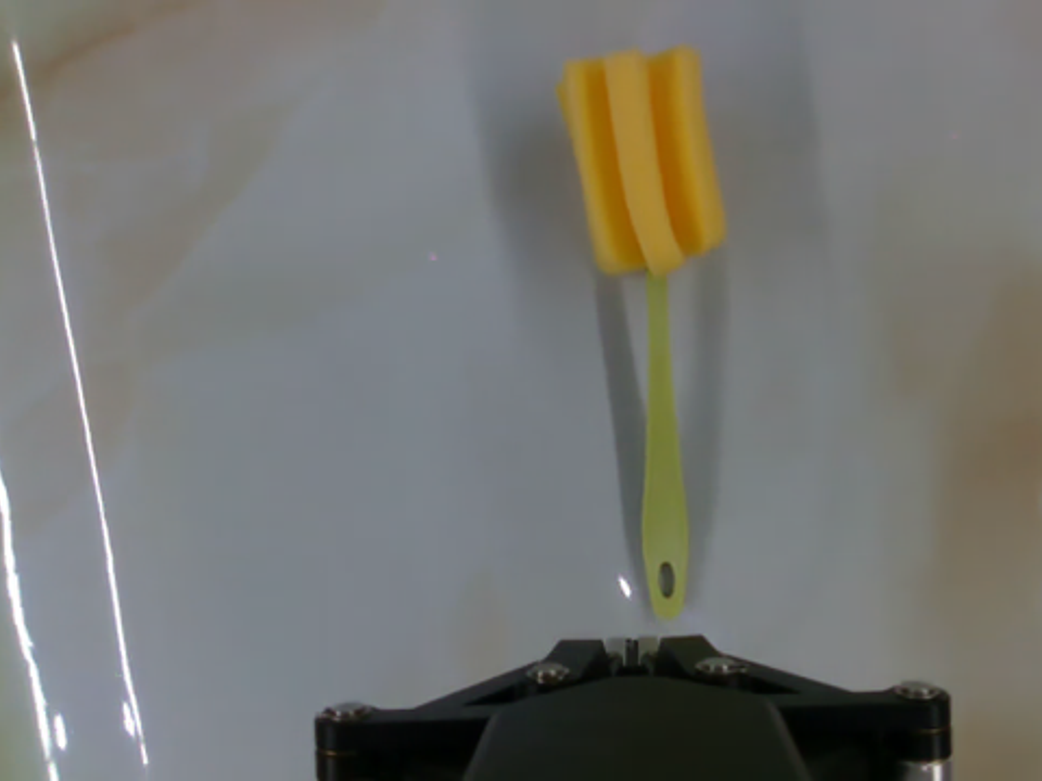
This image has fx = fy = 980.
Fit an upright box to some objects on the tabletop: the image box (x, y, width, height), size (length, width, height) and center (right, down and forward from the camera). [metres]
yellow sponge brush: [558, 48, 167, 572], [0.190, 0.046, 0.045], [0.051, -0.014, 0.337] m

